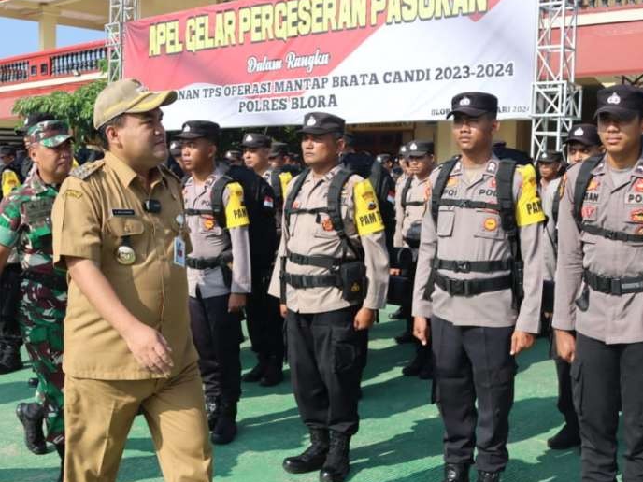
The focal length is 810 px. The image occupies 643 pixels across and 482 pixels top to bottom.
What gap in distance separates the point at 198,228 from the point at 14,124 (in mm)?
20756

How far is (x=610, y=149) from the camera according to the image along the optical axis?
142 inches

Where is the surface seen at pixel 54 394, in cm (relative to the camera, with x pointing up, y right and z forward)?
(-82, -142, 419)

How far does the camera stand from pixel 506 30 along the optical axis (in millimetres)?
9911

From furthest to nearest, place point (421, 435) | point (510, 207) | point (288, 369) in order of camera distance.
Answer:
point (288, 369)
point (421, 435)
point (510, 207)

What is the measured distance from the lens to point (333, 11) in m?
12.0

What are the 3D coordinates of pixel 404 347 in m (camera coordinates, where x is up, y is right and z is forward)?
(-1.00, 0.78, 7.69)

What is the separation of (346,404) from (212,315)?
1.22 m

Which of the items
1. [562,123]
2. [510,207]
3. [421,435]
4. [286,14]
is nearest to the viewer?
[510,207]

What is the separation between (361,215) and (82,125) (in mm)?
13220

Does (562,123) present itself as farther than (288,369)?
Yes

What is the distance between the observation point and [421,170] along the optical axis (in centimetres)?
759

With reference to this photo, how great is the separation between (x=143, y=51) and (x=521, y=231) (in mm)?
11969

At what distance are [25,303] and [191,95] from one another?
9839mm

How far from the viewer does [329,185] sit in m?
4.41

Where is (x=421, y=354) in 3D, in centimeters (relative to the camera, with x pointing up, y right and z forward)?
(-93, 81, 667)

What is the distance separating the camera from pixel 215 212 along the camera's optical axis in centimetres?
514

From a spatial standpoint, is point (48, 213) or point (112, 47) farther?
point (112, 47)

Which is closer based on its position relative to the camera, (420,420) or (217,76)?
(420,420)

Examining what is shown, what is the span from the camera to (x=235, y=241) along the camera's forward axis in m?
5.02

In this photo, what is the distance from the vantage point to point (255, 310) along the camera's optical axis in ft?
21.8

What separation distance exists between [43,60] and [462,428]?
65.6 feet

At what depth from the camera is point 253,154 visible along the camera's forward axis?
23.7 feet
